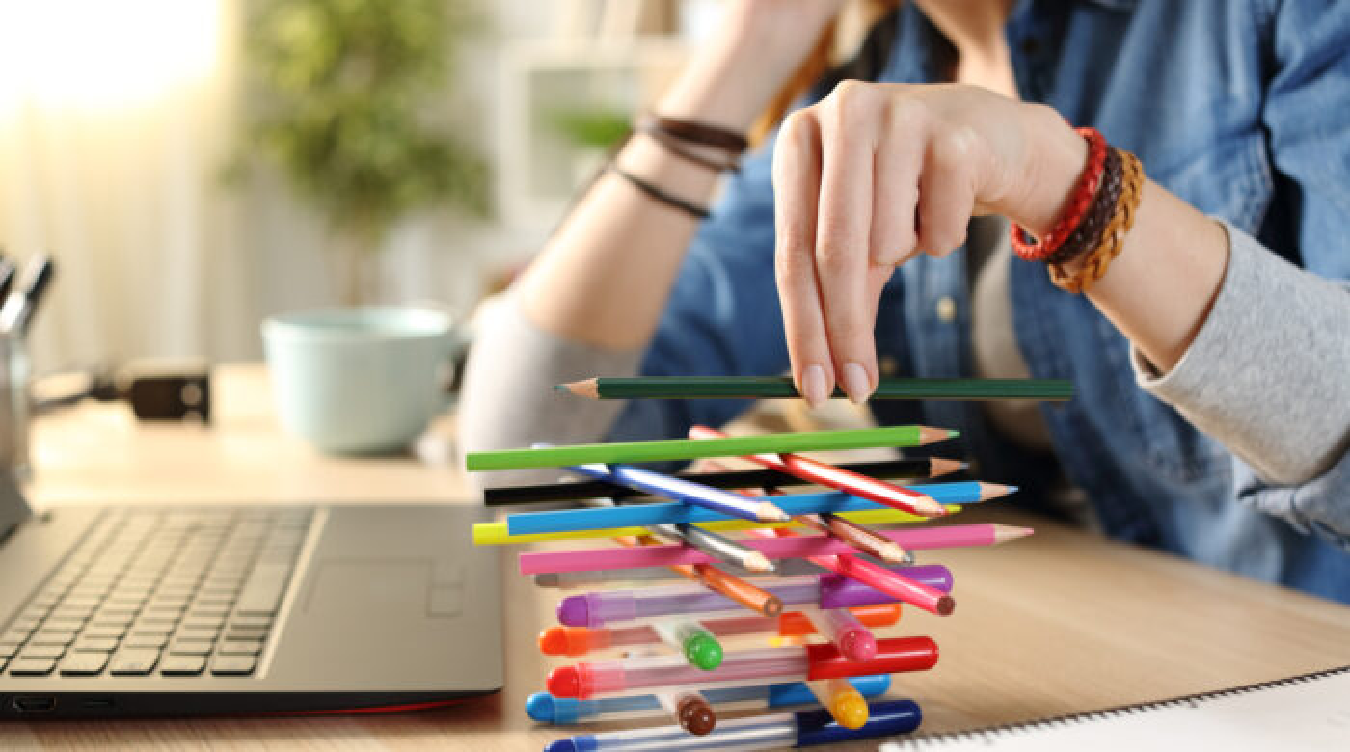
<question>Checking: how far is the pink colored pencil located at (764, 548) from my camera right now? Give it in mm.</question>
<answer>609 millimetres</answer>
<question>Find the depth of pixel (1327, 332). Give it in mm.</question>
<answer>747 millimetres</answer>
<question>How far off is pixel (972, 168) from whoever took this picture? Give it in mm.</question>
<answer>663 millimetres</answer>
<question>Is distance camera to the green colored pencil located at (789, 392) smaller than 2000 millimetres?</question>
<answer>yes</answer>
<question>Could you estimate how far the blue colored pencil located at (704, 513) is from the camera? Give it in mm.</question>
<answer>608 millimetres</answer>
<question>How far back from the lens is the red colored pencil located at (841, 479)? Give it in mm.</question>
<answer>613 millimetres</answer>
